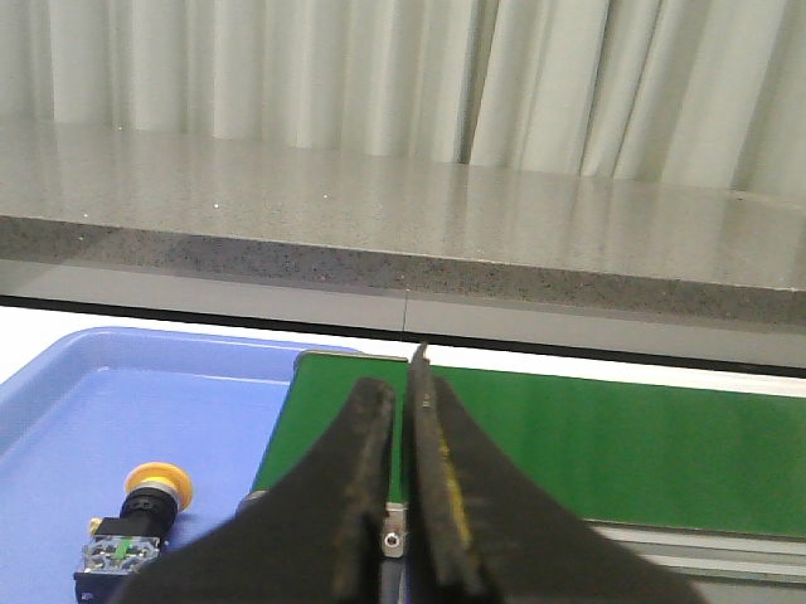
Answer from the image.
[request] How far does the hand need to go straight ahead to be even with the blue tray at (x=113, y=391) (mm)?
[reply] 337 mm
[request] How far does the hand need to go straight ahead to be even with the green conveyor belt at (x=605, y=442) (mm)?
[reply] 213 mm
[request] Quick one: lateral offset from the jaws to the green conveyor belt at (x=605, y=442) (mm)?
[reply] right by 123 mm
